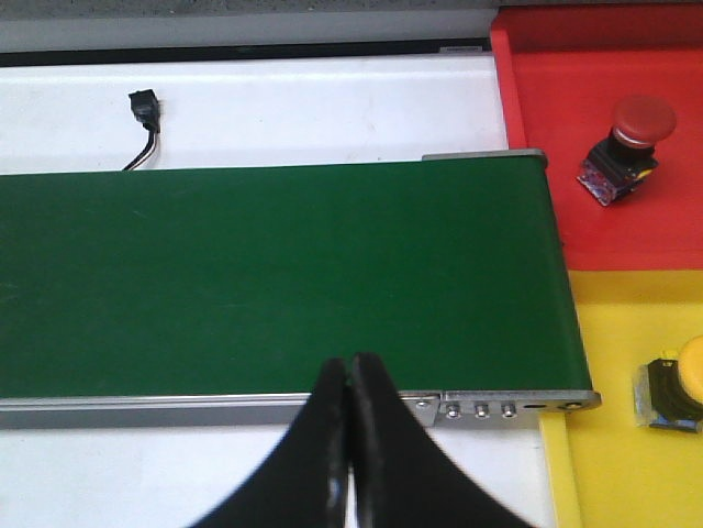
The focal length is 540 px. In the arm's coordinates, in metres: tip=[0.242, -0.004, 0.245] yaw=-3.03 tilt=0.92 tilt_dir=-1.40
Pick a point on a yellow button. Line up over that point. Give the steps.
Yellow button: at (692, 354)
Spot straight below the gripper: (390, 503)
Gap right in the image ≈ 0.154 m
Gap up in the image ≈ 0.064 m
Image right, in the arm's axes = (cos(yaw), sin(yaw)) = (cos(-3.03), sin(-3.03)) = (-0.994, -0.111)
Image up, in the arm's axes = (-sin(yaw), cos(yaw)) = (0.111, -0.994)
Move = gap right × image right + gap up × image up = 0.154 × (-0.994, -0.111) + 0.064 × (0.111, -0.994) = (-0.146, -0.081) m
Goal = tip + move = (0.242, -0.004) + (-0.146, -0.081) = (0.096, -0.085) m
Length of the move = √((-0.146)² + (-0.081)²) = 0.167 m
Lined up before moving (within 0.02 m)? 0.167 ≥ 0.02, so no
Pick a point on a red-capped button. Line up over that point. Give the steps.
Red-capped button: at (643, 118)
Spot straight below the gripper: (390, 503)
Gap right in the image ≈ 0.170 m
Gap up in the image ≈ 0.217 m
Image right, in the arm's axes = (cos(yaw), sin(yaw)) = (cos(-3.03), sin(-3.03)) = (-0.994, -0.111)
Image up, in the arm's axes = (-sin(yaw), cos(yaw)) = (0.111, -0.994)
Move = gap right × image right + gap up × image up = 0.170 × (-0.994, -0.111) + 0.217 × (0.111, -0.994) = (-0.145, -0.235) m
Goal = tip + move = (0.242, -0.004) + (-0.145, -0.235) = (0.097, -0.239) m
Length of the move = √((-0.145)² + (-0.235)²) = 0.276 m
Lined up before moving (within 0.02 m)? 0.276 ≥ 0.02, so no
